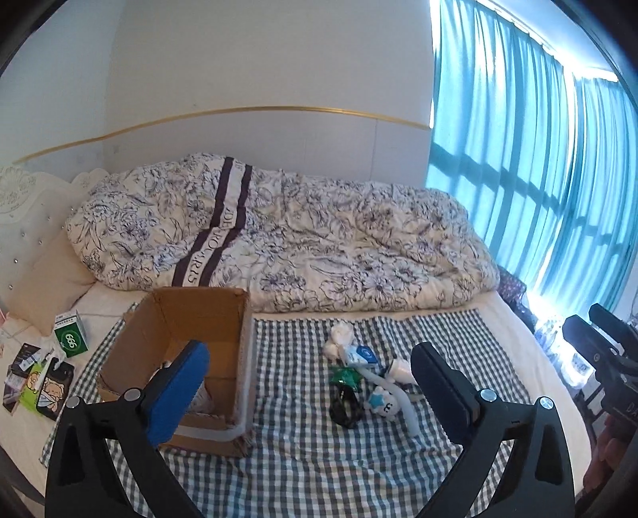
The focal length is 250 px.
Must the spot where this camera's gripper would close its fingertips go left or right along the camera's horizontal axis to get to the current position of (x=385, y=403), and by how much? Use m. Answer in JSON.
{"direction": "right", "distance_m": 0.131}

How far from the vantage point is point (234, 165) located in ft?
2.90

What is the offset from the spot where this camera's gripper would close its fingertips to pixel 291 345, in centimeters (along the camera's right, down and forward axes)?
(-3.9, 12.2, 39.0)

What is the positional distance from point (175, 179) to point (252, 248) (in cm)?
42.8

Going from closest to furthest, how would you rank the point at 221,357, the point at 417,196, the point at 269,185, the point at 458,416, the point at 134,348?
the point at 458,416 → the point at 134,348 → the point at 221,357 → the point at 417,196 → the point at 269,185

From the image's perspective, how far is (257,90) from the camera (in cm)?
97.0

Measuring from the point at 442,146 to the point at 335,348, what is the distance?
4.360ft

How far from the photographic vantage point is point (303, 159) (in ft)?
3.77

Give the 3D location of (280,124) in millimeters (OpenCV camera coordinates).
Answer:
(-143, -744, 1059)

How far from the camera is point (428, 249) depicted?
704 mm

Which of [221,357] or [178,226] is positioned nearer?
[221,357]

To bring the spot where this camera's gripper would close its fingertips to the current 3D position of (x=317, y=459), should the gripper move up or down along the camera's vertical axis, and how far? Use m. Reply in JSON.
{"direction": "down", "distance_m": 0.251}

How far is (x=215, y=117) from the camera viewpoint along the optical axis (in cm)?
102.2

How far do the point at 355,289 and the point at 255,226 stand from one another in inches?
17.45

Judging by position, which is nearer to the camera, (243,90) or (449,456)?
(449,456)

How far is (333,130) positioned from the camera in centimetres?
107.9

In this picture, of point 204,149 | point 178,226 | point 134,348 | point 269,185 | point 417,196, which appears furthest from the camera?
point 204,149

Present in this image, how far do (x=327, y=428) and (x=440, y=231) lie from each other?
702mm

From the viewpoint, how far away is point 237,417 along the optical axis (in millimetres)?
242

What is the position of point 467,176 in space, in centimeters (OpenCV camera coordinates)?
(99.4, -60.7, 122.2)

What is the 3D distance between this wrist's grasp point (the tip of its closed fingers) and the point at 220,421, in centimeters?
18.9

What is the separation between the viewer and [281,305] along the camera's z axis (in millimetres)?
600

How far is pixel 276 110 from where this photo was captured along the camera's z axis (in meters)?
1.02

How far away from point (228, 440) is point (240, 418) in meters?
0.04

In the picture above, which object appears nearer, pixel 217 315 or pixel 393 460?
pixel 393 460

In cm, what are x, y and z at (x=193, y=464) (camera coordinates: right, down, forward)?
(-18.1, 29.9, 26.5)

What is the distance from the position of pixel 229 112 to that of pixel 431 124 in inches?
42.38
